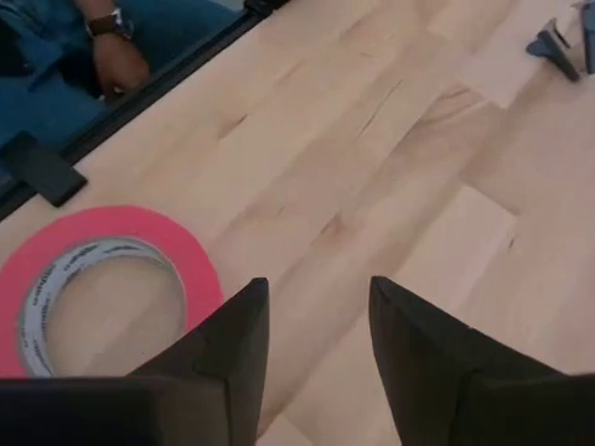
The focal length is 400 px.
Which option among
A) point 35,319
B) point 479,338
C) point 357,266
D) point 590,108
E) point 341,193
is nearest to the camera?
point 479,338

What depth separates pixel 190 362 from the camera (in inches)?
2.38

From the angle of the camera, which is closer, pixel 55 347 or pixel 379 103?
pixel 55 347

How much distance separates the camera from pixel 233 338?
6.9 cm

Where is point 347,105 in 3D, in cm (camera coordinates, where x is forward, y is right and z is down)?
(29.3, 3.6, -8.5)

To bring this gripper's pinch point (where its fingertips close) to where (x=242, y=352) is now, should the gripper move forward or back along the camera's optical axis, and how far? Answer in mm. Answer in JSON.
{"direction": "back", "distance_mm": 45}

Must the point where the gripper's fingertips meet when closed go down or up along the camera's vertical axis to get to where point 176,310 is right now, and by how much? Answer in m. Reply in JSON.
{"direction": "down", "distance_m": 0.029}

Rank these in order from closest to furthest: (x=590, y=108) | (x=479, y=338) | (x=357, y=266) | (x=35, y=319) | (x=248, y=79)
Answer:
(x=479, y=338) < (x=35, y=319) < (x=357, y=266) < (x=248, y=79) < (x=590, y=108)

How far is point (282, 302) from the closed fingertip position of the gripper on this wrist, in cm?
12.2

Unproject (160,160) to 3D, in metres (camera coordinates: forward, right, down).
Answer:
(0.257, -0.089, -0.040)

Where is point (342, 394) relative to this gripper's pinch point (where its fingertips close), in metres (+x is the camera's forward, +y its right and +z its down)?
(0.101, 0.017, 0.071)

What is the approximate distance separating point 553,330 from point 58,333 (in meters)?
0.277

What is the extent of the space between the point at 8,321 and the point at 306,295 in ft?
0.493

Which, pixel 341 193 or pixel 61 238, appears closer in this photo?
pixel 61 238

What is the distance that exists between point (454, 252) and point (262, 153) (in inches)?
5.44

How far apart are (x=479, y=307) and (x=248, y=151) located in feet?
0.566

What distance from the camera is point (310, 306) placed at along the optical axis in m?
0.228

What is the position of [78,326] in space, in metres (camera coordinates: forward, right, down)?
(0.209, -0.117, 0.055)

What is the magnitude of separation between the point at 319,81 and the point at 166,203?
0.478 feet

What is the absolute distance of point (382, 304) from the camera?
9.4 centimetres

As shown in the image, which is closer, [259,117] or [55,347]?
[55,347]

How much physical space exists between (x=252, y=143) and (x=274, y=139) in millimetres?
16

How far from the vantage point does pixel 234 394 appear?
61 millimetres

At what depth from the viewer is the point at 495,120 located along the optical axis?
0.301 meters

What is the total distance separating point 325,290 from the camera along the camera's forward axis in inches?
9.17

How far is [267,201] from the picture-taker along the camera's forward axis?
253mm

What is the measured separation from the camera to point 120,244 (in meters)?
0.213
